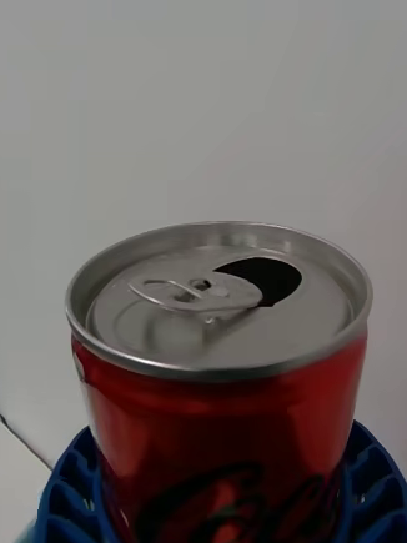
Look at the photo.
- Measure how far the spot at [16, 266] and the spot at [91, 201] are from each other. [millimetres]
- 184 millimetres
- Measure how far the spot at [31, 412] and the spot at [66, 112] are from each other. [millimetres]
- 446 millimetres
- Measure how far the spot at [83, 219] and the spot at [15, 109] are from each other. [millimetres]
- 100 millimetres
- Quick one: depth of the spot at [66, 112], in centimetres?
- 32 centimetres
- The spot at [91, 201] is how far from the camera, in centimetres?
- 34 centimetres
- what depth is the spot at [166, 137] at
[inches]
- 11 inches
